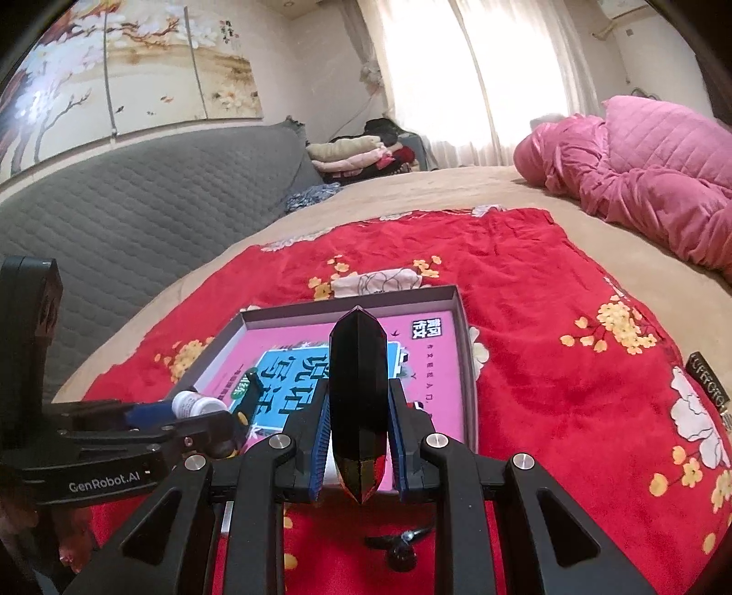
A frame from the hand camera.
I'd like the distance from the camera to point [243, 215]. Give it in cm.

about 113.6 centimetres

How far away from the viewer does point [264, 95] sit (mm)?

about 1572 millimetres

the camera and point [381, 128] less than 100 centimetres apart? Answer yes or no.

no

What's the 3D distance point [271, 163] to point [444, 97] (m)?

about 1.862 metres

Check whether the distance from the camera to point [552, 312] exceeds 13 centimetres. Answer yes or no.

yes

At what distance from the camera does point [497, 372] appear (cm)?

about 22.2 centimetres

